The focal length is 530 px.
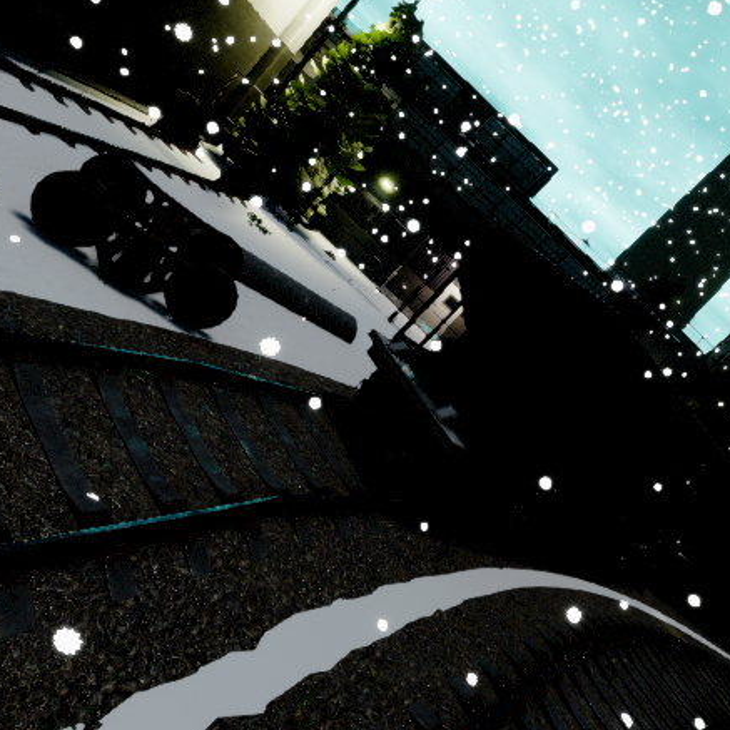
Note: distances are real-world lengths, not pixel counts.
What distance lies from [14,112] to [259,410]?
6.53 m

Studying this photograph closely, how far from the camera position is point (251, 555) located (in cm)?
544

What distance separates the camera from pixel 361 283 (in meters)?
23.0

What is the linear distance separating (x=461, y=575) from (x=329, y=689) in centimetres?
404

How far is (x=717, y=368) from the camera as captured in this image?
19.1 m

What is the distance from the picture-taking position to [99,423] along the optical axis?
5.36m

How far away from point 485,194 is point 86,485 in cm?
2258

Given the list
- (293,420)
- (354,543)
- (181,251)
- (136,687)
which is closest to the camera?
(136,687)

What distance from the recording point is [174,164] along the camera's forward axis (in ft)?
48.9

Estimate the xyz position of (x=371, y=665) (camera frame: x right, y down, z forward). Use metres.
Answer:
(0.10, 2.94, 5.59)

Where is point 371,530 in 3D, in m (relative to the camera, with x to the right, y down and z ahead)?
(0.13, 2.18, 7.41)

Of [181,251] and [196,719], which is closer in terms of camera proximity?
[196,719]

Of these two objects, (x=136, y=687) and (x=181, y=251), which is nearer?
(x=136, y=687)

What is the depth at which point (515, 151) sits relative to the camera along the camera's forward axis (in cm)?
2600

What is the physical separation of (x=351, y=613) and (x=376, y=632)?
0.36 meters

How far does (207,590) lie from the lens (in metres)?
4.82

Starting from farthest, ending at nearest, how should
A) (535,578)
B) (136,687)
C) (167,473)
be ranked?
(535,578) > (167,473) > (136,687)

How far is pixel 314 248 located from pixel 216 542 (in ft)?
57.0

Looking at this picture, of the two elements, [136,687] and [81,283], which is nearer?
[136,687]

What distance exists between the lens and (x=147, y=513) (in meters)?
4.93

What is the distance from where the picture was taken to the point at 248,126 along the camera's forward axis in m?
19.9

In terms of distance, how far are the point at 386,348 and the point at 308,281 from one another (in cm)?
772

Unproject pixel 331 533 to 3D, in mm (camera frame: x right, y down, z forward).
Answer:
(-360, 1984, 6673)
